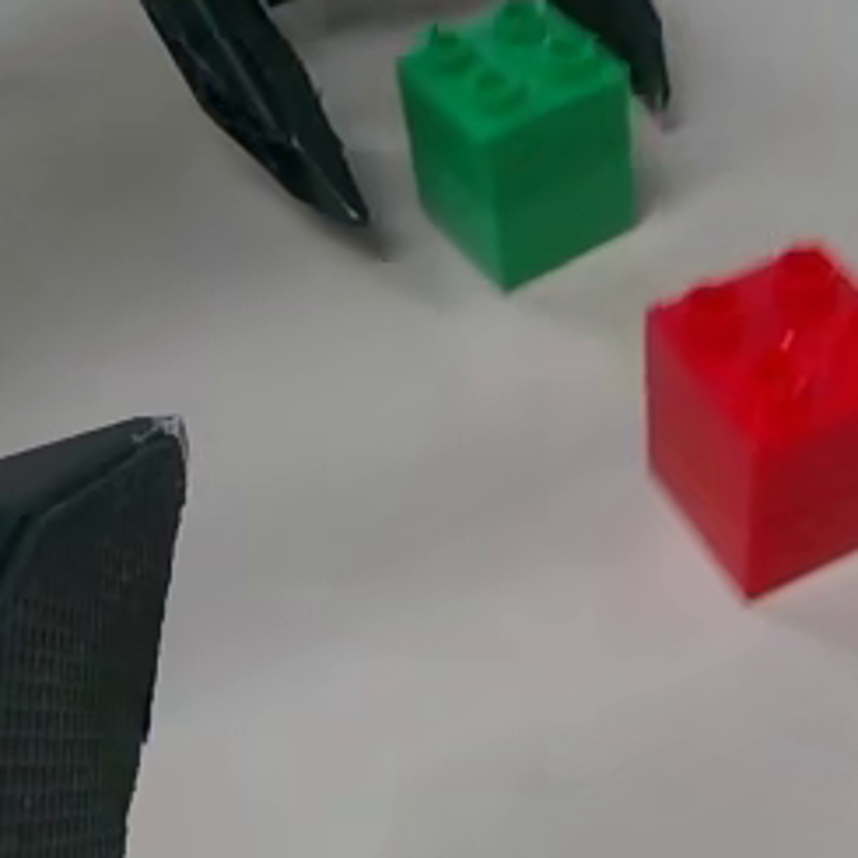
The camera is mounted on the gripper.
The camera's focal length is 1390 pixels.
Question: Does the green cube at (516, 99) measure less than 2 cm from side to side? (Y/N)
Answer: N

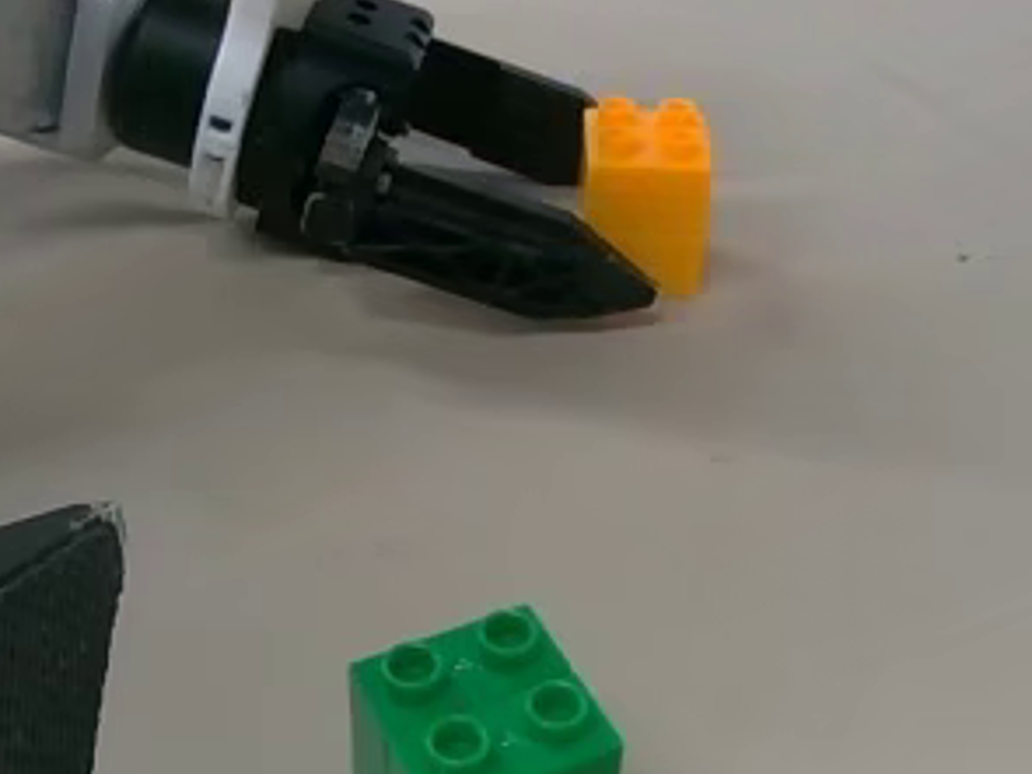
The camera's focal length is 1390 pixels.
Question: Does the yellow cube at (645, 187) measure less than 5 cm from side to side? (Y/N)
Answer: Y

